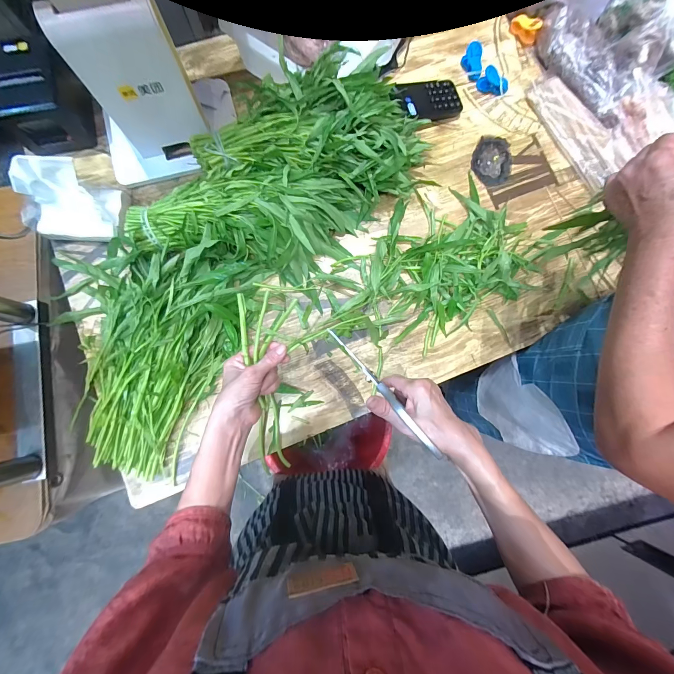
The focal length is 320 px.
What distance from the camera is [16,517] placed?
1.574ft

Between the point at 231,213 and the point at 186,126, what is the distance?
184mm

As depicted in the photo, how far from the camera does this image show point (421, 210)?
0.587 m

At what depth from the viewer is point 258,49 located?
20.58 inches

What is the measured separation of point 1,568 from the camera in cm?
103.8

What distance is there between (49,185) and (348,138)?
464mm

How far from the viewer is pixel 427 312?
1.872 feet

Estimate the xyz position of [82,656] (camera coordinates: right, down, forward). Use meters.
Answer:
(-0.173, 0.217, 0.216)

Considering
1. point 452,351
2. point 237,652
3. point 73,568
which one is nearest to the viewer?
point 237,652

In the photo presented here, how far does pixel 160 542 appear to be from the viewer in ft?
1.028

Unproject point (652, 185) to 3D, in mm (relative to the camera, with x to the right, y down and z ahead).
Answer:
(295, -142, 297)

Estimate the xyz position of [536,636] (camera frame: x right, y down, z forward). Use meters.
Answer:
(0.126, 0.189, 0.201)

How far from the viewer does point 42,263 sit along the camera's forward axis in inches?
21.52

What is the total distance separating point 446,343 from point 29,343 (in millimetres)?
705

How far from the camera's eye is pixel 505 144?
1.991 ft

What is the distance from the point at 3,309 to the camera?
0.491 metres

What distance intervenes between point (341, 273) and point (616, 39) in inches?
26.03

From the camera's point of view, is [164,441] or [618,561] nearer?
[164,441]

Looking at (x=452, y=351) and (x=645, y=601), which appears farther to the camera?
(x=645, y=601)

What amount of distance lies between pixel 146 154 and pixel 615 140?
0.848 meters

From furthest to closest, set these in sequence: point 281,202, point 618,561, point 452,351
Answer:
point 618,561, point 452,351, point 281,202

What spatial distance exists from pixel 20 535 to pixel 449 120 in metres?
1.001

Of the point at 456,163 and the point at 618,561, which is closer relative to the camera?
the point at 456,163
